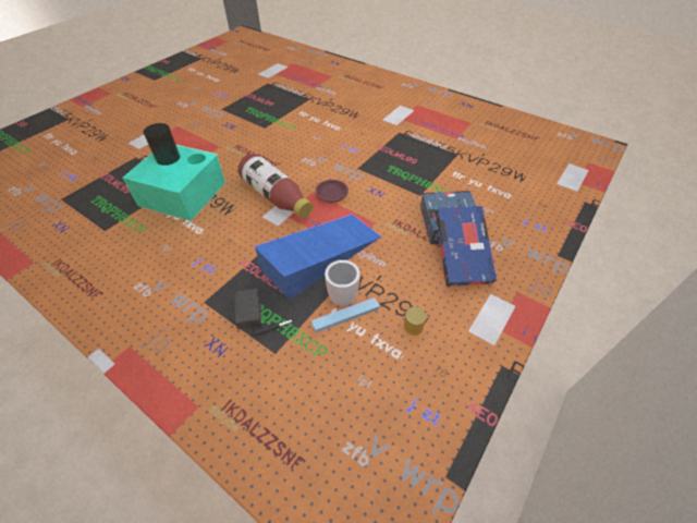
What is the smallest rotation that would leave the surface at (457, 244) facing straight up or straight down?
21°.
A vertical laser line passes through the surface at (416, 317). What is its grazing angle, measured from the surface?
89°.
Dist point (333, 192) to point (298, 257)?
0.199 m.
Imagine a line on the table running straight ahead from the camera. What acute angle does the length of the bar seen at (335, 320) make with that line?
67°.
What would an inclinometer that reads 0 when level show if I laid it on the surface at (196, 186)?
90°.
